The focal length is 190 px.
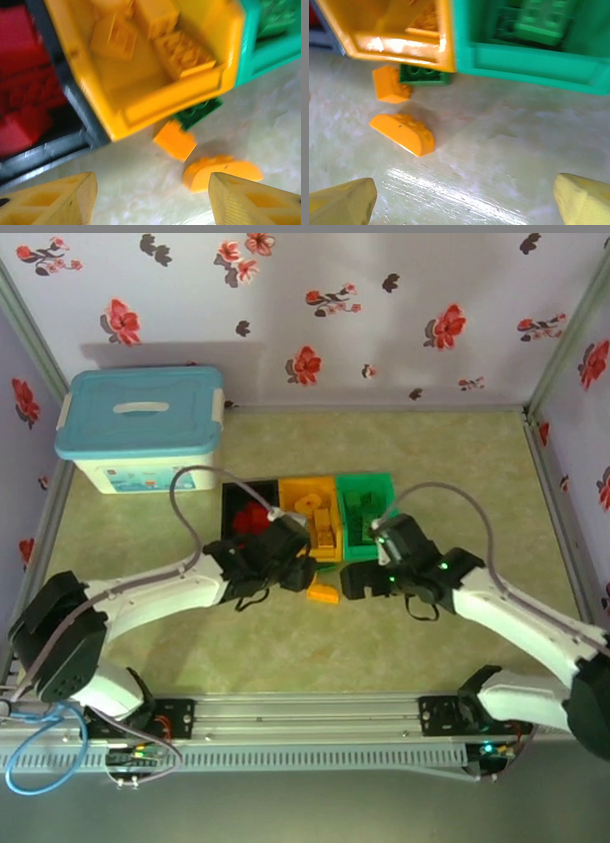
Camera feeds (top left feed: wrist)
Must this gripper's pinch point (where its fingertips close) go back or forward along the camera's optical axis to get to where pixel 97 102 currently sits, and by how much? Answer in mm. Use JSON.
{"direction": "forward", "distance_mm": 28}

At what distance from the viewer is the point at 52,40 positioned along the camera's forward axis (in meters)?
0.114

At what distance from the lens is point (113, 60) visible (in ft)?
0.633

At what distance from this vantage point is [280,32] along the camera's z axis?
188 millimetres

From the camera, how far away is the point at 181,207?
17.7 centimetres

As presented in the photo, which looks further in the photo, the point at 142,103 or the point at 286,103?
the point at 286,103

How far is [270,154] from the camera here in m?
0.194

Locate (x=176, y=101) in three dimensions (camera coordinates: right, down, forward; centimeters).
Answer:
(2.2, -0.9, 15.6)

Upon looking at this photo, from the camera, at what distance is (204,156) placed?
7.41 inches

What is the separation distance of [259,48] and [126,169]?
6.47 inches

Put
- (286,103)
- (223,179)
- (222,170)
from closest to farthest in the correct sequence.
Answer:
(223,179)
(222,170)
(286,103)

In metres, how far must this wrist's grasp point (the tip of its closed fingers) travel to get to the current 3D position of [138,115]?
0.060

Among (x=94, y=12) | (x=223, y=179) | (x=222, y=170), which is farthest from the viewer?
(x=94, y=12)

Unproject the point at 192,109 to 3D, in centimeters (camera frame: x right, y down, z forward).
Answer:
(3.9, -0.2, 17.3)

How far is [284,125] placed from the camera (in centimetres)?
20.1

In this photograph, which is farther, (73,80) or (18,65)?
(18,65)

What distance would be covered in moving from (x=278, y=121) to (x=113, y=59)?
0.192 metres

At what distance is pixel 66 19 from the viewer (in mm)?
116

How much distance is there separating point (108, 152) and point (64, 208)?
11.9 centimetres

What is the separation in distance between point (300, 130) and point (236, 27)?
149 millimetres

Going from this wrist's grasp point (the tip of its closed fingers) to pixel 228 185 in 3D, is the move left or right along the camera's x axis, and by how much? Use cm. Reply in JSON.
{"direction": "right", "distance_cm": 3.0}

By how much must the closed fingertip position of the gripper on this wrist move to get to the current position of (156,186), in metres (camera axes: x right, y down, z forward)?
(0.005, 0.043, 0.084)

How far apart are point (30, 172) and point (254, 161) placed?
0.207 metres

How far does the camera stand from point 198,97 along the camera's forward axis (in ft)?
0.530

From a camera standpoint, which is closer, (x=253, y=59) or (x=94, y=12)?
(x=253, y=59)

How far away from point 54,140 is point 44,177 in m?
0.062

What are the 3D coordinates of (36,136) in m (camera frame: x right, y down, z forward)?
(-0.083, 0.018, 0.134)
